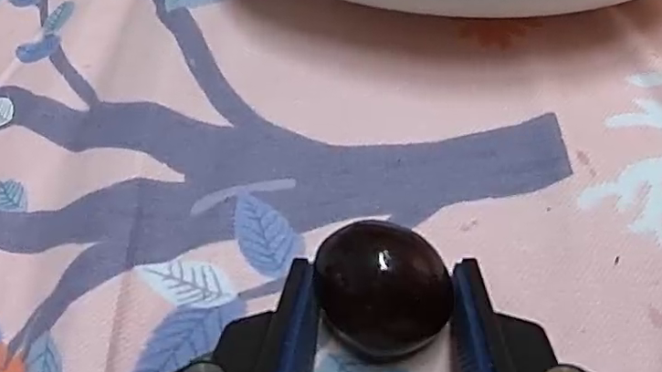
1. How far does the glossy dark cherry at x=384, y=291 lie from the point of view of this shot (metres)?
0.108 metres
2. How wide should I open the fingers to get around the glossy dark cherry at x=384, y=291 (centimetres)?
2.7 centimetres
